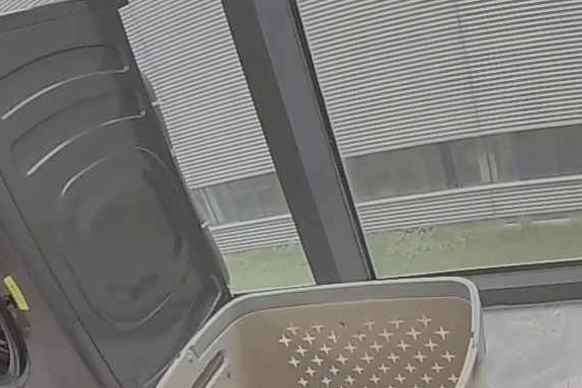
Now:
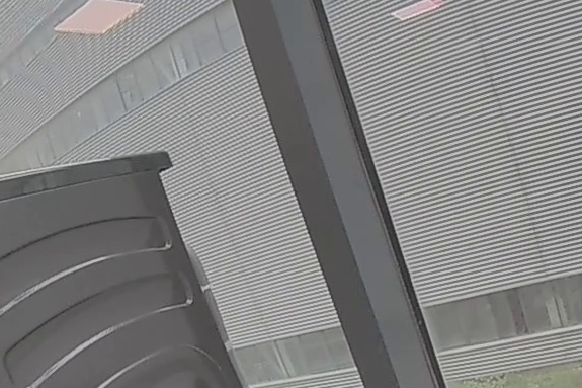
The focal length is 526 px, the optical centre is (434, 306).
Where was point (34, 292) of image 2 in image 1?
[28, 101]
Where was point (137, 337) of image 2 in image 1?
[103, 138]
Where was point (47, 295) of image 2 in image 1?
[37, 103]
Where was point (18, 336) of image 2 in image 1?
[18, 134]
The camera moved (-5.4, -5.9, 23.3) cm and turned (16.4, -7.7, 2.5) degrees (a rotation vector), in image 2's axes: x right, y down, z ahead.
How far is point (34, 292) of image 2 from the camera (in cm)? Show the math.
Match in image 1: (28, 101)
Lens distortion: too large to triangulate
Depth by eye ≈ 48.7 cm
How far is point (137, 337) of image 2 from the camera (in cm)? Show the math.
Match in image 1: (103, 138)
Lens distortion: too large to triangulate
Depth by eye ≈ 61.1 cm
